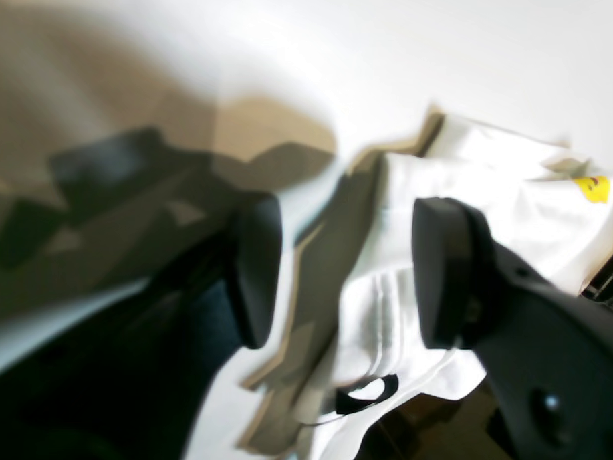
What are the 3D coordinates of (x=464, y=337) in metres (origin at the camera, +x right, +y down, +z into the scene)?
(0.039, 0.026, 0.084)

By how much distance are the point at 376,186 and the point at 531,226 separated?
0.396 ft

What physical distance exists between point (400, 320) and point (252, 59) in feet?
0.358

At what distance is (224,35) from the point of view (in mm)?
87

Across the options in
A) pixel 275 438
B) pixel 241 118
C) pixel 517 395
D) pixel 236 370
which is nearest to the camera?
pixel 517 395

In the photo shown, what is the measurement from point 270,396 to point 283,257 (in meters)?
0.091

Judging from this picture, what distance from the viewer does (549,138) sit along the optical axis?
21.3cm

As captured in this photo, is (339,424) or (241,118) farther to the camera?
(339,424)

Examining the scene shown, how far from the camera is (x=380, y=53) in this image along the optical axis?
11.2 centimetres

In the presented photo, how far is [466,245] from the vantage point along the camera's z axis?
0.262ft

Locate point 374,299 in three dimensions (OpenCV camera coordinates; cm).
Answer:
(2.7, 2.8, 14.2)

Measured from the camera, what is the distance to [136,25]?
0.252 ft

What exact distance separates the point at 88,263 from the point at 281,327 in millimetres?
83

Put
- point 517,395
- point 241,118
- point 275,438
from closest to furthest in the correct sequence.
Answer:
point 517,395, point 241,118, point 275,438

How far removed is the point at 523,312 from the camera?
0.222ft

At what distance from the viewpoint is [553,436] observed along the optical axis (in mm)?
61

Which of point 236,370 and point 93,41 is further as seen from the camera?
point 236,370

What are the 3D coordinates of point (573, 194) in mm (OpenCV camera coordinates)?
(173, -24, 215)

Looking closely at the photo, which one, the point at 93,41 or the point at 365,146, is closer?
the point at 93,41

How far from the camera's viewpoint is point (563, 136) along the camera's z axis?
8.84 inches

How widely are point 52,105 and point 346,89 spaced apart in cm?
7.3

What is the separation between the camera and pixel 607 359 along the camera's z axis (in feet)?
0.162

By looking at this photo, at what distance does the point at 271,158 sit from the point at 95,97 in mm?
45
